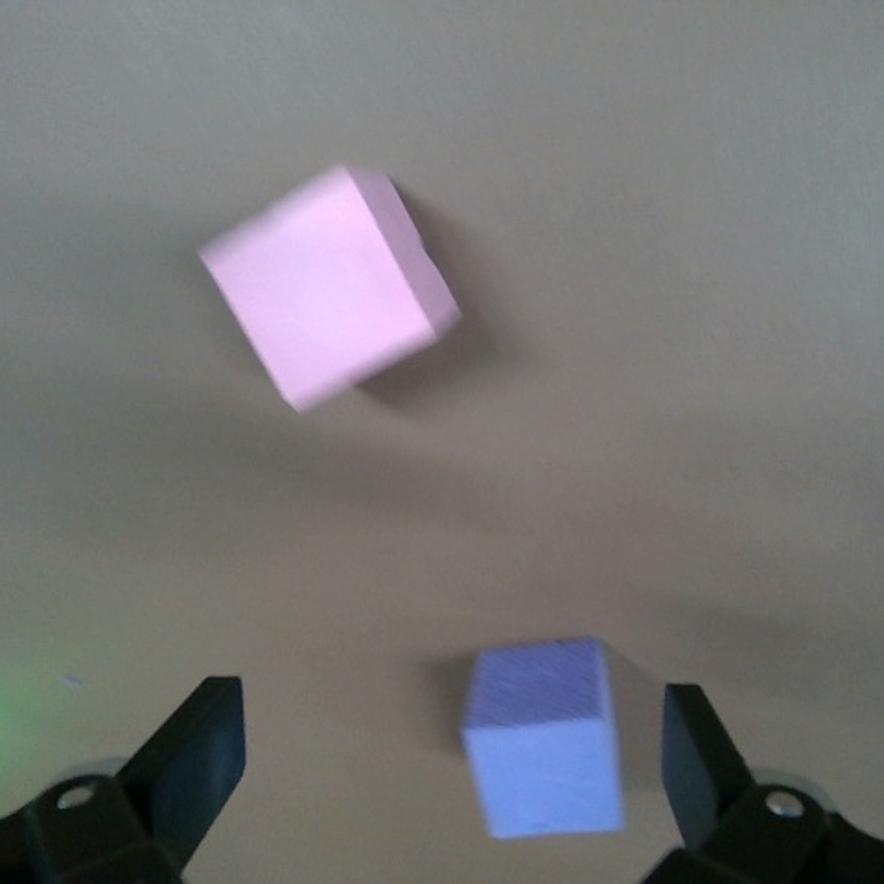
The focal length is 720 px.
Operator: Point to the tape.
Robot: No tape in view, so I can't say.
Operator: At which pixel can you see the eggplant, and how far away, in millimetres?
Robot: I can't find the eggplant in this picture.
Operator: What's the range from the camera to the pink block? I need it in millimetres.
Robot: Approximately 243 mm
